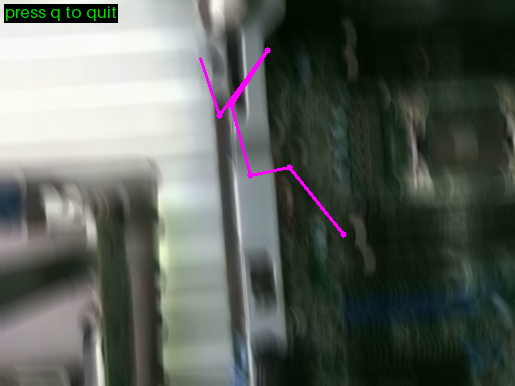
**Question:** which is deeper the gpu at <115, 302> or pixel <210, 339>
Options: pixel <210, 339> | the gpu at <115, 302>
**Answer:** pixel <210, 339>

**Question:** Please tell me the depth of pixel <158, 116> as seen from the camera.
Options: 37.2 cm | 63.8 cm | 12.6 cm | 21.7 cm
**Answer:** 37.2 cm

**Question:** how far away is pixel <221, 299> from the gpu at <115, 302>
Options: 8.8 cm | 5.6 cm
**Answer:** 8.8 cm

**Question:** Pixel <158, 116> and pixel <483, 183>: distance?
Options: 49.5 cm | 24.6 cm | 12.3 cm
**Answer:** 24.6 cm

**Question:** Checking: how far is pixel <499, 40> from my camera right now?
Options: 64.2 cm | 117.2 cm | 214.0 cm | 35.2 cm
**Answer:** 35.2 cm

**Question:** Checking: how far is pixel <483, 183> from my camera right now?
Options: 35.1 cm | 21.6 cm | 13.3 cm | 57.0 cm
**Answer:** 35.1 cm

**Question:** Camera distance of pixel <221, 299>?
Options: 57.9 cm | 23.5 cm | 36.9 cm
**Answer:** 36.9 cm

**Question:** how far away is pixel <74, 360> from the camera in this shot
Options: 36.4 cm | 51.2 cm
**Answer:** 36.4 cm

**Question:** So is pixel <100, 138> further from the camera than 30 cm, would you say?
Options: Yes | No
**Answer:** Yes

